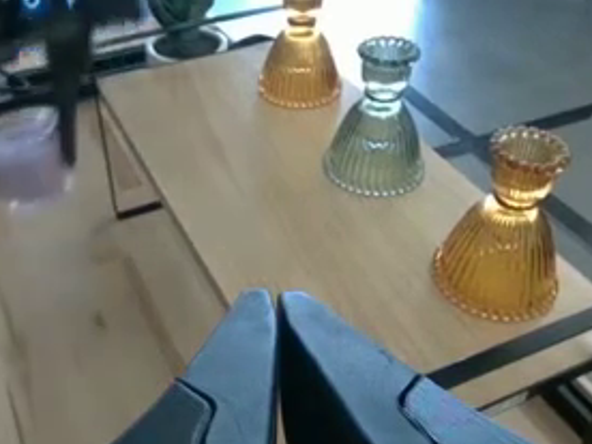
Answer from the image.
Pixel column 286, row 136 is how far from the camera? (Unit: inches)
20.3
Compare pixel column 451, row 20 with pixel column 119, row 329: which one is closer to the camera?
pixel column 119, row 329
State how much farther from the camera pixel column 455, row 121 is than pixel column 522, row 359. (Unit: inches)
82.6
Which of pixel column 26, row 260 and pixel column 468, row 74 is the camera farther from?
pixel column 468, row 74
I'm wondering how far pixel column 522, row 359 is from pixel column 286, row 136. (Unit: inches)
9.8
